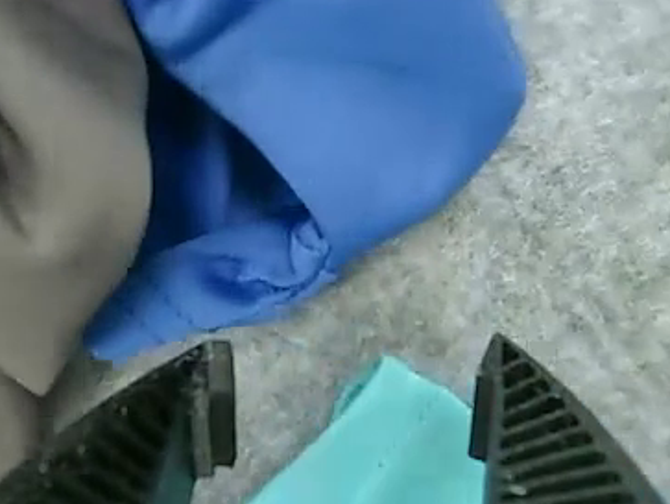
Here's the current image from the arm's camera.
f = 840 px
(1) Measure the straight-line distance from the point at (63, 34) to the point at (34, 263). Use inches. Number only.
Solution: 1.2
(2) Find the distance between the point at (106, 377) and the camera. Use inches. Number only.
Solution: 6.3
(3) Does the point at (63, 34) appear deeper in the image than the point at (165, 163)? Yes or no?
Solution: No.
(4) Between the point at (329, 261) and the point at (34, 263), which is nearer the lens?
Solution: point at (34, 263)
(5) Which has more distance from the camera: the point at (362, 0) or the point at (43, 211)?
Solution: point at (362, 0)
